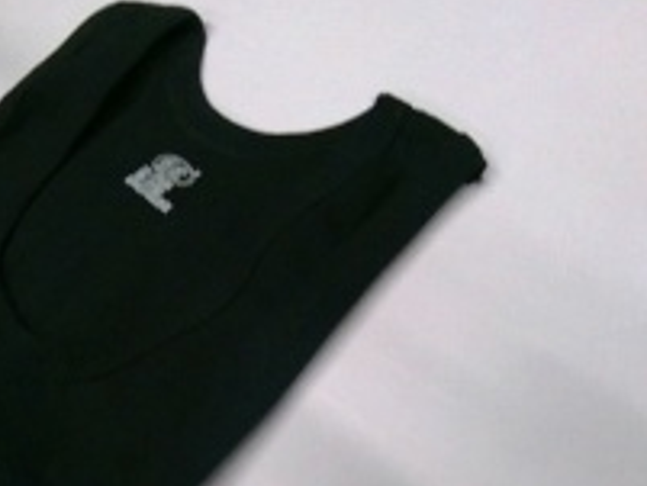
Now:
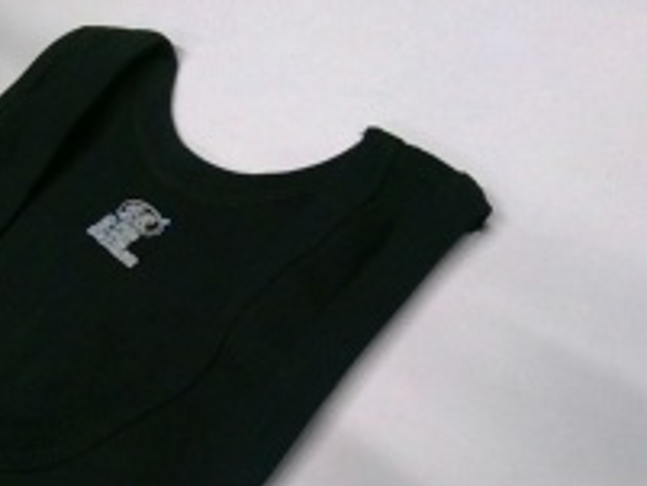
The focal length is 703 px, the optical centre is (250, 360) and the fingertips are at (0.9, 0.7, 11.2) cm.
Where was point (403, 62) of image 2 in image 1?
[412, 39]
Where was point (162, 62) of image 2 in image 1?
[192, 36]
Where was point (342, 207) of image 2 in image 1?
[356, 162]
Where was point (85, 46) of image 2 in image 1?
[121, 20]
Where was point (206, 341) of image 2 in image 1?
[235, 273]
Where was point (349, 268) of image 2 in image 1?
[362, 212]
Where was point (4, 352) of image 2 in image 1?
[51, 282]
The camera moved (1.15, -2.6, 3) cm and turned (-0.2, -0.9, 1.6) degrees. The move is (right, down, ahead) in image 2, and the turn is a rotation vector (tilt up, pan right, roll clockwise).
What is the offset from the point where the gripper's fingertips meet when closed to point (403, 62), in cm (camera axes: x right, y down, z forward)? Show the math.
Match in image 1: (412, 39)
Lens distortion: small
With the camera's turn undone = (412, 39) rotated by (0.2, 0.9, -1.6) degrees = (415, 30)
Parallax in y = 30 - 62 = -32 px
Pixels from centre = 30 - 360 = -330 px
Depth = (focal length * move down - pixels from centre * move ahead) / parallax = (703 * (-2.6) - (-330) * 3) / (-32) = (-1827.8 - (-990)) / (-32) = -837.8 / (-32) = 26.2 cm
Right of the camera = (x - centre x) * depth / focal length = (403 - 250) * 26.2 / 703 = 5.7 cm
Down from the camera = (y - centre y) * depth / focal length = (62 - 360) * 26.2 / 703 = -11.1 cm
Offset = (right, down, depth) - fingertips = (5.7, -11.1, 26.2) - (0.9, 0.7, 11.2) = (4.8, -11.8, 15.0) cm
Would closing now pinch that exact spot? no
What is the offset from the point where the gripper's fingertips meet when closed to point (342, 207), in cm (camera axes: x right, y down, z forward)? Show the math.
Match in image 1: (356, 162)
Lens distortion: small
With the camera's turn undone = (356, 162) rotated by (0.2, 0.9, -1.6) degrees = (362, 156)
Parallax in y = 156 - 207 = -51 px
Pixels from centre = 156 - 360 = -204 px
Depth = (focal length * move down - pixels from centre * move ahead) / parallax = (703 * (-2.6) - (-204) * 3) / (-51) = (-1827.8 - (-612)) / (-51) = -1215.8 / (-51) = 23.8 cm
Right of the camera = (x - centre x) * depth / focal length = (342 - 250) * 23.8 / 703 = 3.1 cm
Down from the camera = (y - centre y) * depth / focal length = (207 - 360) * 23.8 / 703 = -5.2 cm
Offset = (right, down, depth) - fingertips = (3.1, -5.2, 23.8) - (0.9, 0.7, 11.2) = (2.2, -5.9, 12.6) cm
Would closing now pinch that exact spot? no
